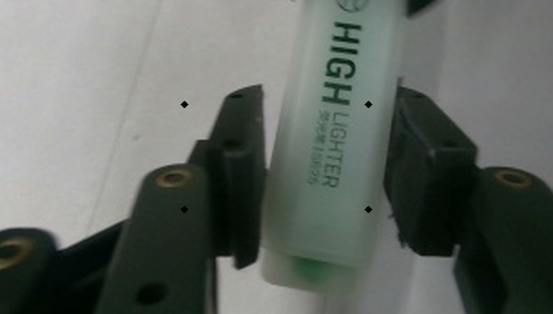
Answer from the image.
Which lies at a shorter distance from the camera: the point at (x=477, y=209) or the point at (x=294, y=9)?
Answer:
The point at (x=477, y=209)
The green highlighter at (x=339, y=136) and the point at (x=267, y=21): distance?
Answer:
3.2 inches
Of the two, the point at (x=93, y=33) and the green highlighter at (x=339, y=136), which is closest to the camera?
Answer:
The green highlighter at (x=339, y=136)
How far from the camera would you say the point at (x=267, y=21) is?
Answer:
5.8 inches
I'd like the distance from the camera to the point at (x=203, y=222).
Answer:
2.6 inches
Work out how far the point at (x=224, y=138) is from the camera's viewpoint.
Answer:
3.2 inches
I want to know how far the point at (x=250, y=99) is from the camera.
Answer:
3.8 inches
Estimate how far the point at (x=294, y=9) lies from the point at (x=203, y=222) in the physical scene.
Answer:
4.1 inches
